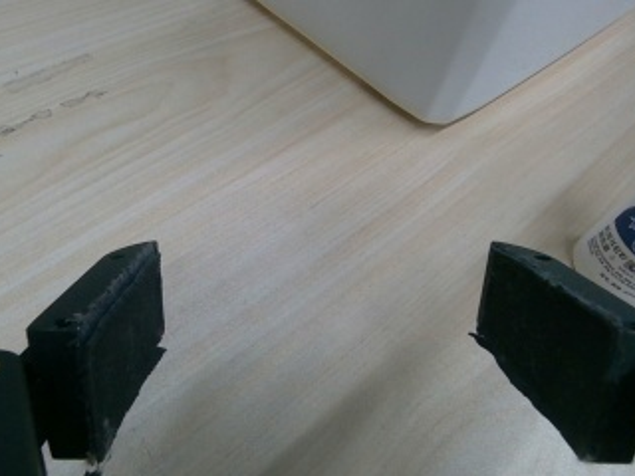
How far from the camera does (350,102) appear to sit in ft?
0.63

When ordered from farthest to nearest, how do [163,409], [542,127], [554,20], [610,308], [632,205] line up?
1. [542,127]
2. [554,20]
3. [632,205]
4. [163,409]
5. [610,308]

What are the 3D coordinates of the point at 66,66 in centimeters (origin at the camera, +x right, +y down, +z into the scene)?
(-11.3, -7.7, 18.4)

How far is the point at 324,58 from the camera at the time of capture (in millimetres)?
208

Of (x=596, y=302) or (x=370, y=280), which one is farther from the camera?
(x=370, y=280)

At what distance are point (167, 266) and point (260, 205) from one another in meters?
0.04

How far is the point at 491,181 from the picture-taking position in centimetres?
17.8

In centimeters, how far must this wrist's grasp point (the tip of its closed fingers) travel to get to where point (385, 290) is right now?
3.9

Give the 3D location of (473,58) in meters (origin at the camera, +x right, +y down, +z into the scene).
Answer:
(0.055, -0.063, 0.156)

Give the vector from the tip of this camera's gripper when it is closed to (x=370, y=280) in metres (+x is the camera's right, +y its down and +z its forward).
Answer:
(0.017, 0.007, 0.033)

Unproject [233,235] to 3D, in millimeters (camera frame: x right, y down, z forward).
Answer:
(-30, -1, 149)

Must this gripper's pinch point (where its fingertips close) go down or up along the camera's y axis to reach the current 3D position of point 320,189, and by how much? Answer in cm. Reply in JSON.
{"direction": "up", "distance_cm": 2.6}

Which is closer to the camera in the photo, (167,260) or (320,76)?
(167,260)

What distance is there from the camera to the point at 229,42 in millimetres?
207

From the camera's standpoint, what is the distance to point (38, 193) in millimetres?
147

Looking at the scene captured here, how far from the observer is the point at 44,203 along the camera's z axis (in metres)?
0.14

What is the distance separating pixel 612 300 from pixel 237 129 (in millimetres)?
142

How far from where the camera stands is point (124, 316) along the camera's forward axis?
0.07 meters

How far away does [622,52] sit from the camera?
242 millimetres

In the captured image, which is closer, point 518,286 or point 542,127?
point 518,286

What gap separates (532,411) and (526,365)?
0.06 meters

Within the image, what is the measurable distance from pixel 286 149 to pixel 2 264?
108 millimetres

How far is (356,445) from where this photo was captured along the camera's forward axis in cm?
11.8

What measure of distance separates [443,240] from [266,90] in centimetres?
10.1

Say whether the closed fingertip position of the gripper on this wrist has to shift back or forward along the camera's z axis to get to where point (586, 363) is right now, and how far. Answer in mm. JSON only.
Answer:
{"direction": "back", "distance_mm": 42}

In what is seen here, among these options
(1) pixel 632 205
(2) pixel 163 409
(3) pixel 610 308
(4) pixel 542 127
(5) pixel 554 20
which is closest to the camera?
(3) pixel 610 308

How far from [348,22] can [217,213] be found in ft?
0.33
